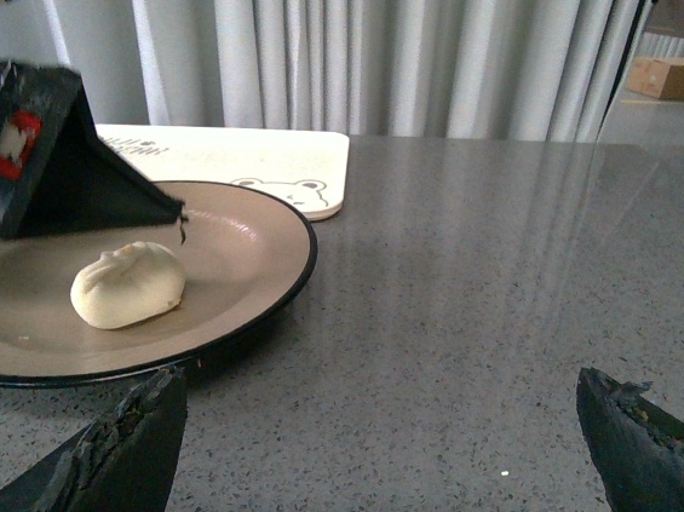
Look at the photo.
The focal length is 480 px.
distance camera the grey table at (489, 256)
(in m) Round it. Reply in plain English.
The camera depth at the grey table at (489, 256) is 0.40 meters.

how much deeper in the frame is pixel (483, 327) than pixel (320, 446)
(in m) Round it. Reply in plain English.
In this image, pixel (483, 327) is behind pixel (320, 446) by roughly 0.09 meters.

Along the viewing direction, how far away is pixel (179, 488), in m? Round it. Reply in plain English.
The photo places pixel (179, 488) at a depth of 0.20 meters.

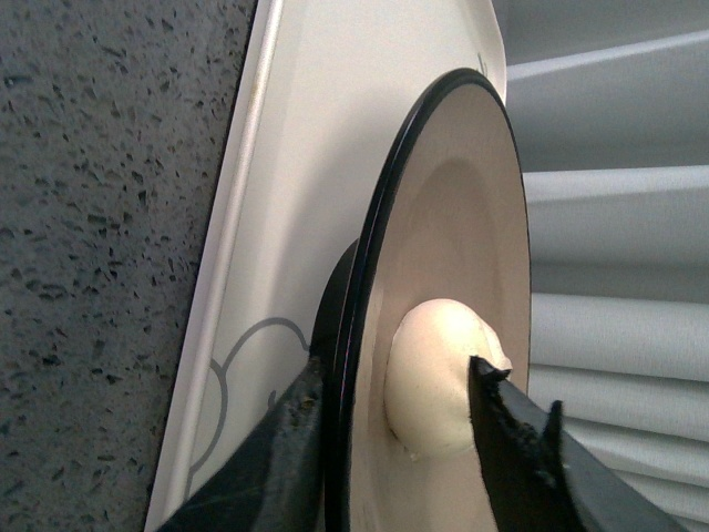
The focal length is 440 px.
distance camera the bun at (427, 389)
(in m) Round it. Reply in plain English.
The camera depth at the bun at (427, 389) is 0.14 meters.

Along the viewing direction, how far away is the tray at (332, 133), in m? Round it. Reply in plain English.
The photo places the tray at (332, 133) at a depth of 0.17 meters.

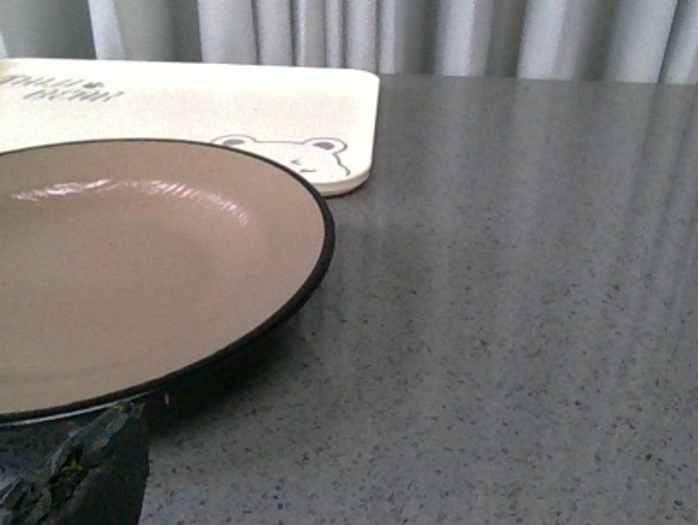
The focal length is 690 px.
distance camera pixel (263, 107)
(in m) Round it. Reply in plain English.
The camera depth at pixel (263, 107) is 0.60 meters.

Along the viewing direction, how far away is the plate at (47, 271), in m? Round it. Reply in plain English.
The photo places the plate at (47, 271) at a depth of 0.33 meters.

